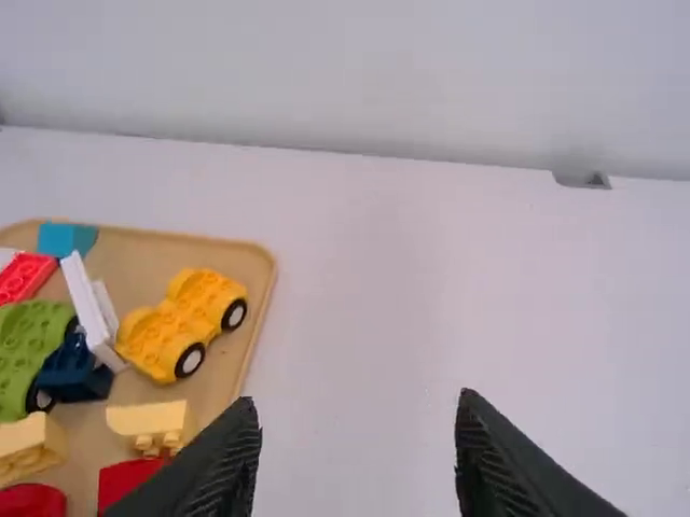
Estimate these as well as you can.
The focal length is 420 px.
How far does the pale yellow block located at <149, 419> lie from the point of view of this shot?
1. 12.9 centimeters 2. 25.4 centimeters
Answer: 2. 25.4 centimeters
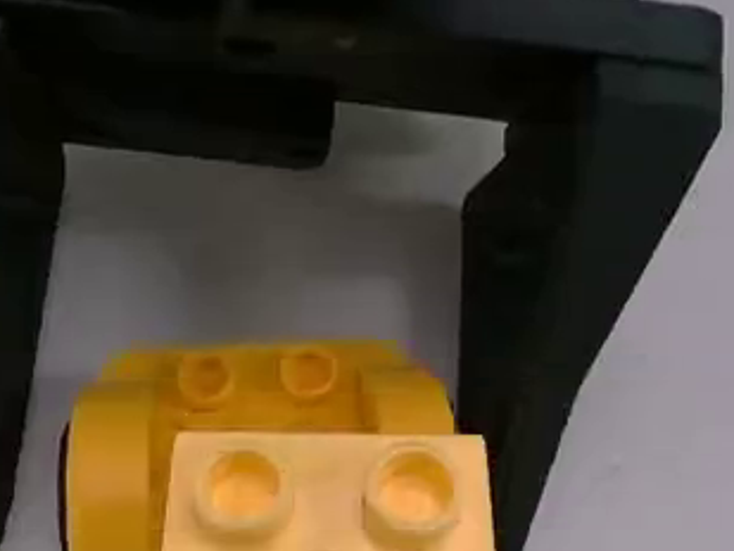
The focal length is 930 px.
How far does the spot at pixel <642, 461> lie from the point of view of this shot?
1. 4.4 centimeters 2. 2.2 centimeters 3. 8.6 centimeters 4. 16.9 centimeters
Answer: 4. 16.9 centimeters
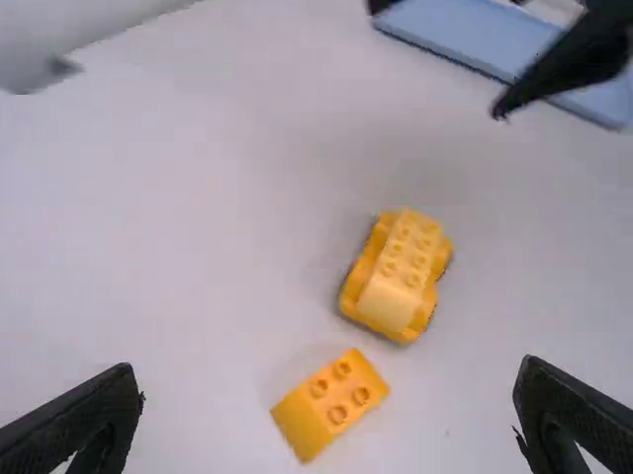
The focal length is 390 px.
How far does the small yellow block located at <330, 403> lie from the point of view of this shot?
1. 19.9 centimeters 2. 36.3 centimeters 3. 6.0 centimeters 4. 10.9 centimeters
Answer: 1. 19.9 centimeters
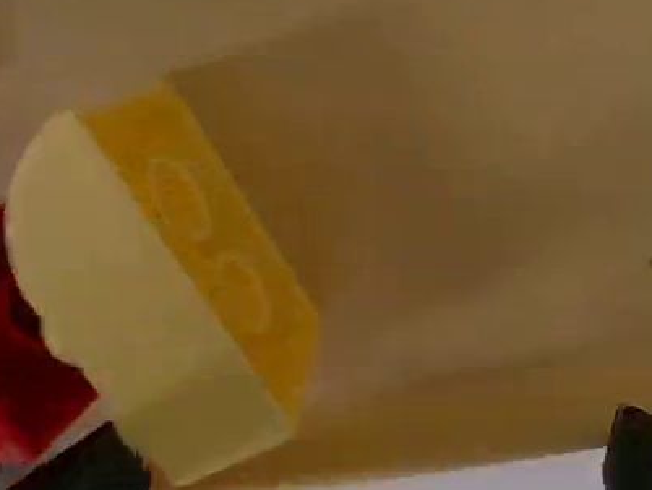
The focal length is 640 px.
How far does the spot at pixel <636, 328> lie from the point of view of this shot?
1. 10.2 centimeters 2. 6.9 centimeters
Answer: 1. 10.2 centimeters
